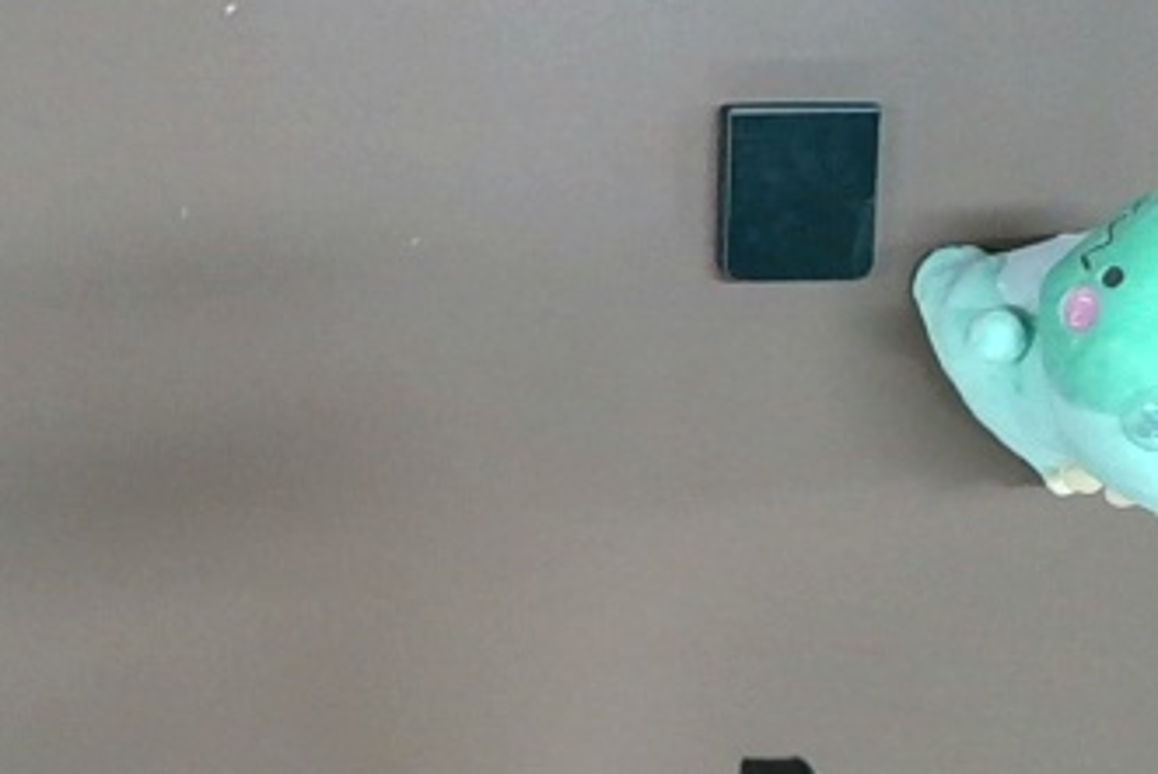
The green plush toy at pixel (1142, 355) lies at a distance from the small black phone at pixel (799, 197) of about 184 millimeters.
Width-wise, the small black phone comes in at 74 millimeters.
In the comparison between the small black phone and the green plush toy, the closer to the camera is the green plush toy.
